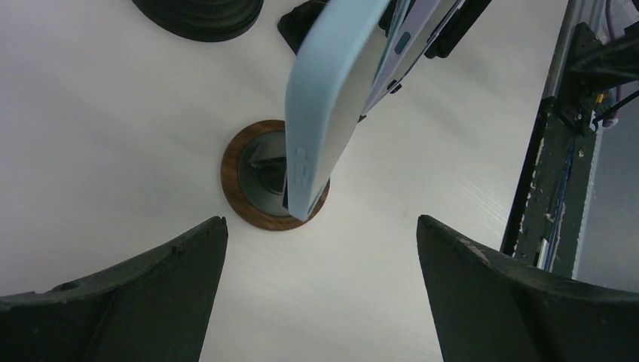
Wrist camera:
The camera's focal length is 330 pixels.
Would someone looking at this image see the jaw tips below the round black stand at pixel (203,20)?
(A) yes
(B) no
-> (A)
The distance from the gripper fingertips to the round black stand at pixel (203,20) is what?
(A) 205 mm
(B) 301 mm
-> (A)
